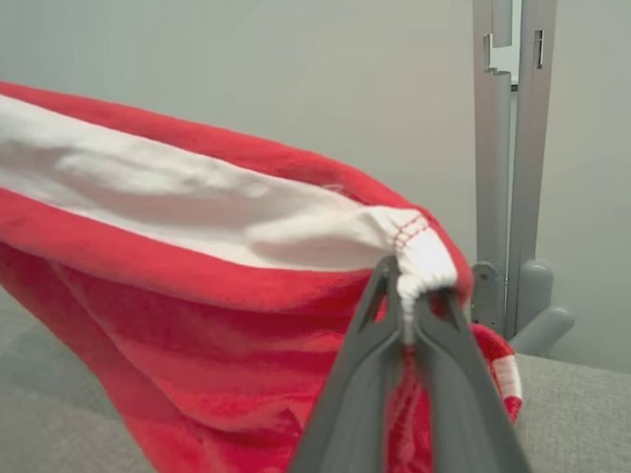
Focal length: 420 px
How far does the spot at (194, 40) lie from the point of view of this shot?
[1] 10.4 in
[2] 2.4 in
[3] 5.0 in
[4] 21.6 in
4
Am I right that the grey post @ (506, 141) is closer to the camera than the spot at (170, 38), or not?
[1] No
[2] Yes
2
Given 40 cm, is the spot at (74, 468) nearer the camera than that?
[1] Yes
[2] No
1
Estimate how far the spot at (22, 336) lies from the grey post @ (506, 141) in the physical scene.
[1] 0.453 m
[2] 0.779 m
1
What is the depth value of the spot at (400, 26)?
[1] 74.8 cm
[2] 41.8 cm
2
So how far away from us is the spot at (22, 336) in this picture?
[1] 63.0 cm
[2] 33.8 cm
2
